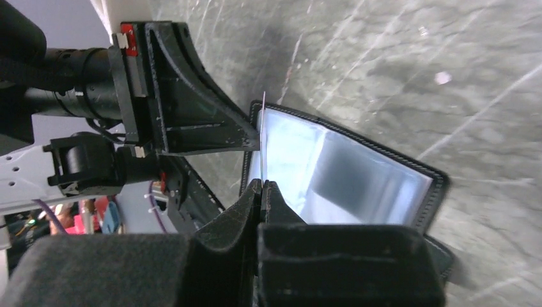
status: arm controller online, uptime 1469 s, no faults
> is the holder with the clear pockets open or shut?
it's open
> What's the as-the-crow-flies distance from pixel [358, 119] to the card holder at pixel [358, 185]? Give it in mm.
around 48 millimeters
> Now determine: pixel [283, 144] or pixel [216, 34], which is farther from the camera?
pixel [216, 34]
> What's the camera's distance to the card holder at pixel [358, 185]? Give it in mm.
around 202 millimeters
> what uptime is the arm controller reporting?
1469 s
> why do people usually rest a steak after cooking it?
so the juices stay in the meat
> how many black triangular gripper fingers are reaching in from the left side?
just one
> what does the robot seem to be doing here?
it seems to be handling a black-edged holder with clear pockets on a grey surface.
